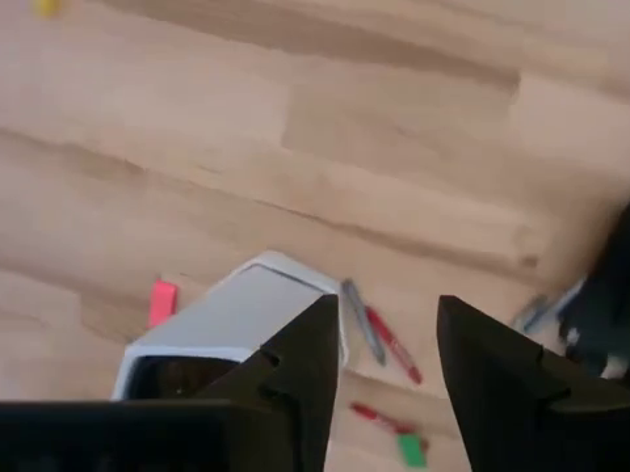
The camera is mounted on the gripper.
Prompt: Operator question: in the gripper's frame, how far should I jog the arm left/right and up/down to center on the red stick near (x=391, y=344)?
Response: Shift 24 millimetres right and 160 millimetres down.

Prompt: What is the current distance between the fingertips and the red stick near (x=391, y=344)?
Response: Estimated at 270 millimetres.

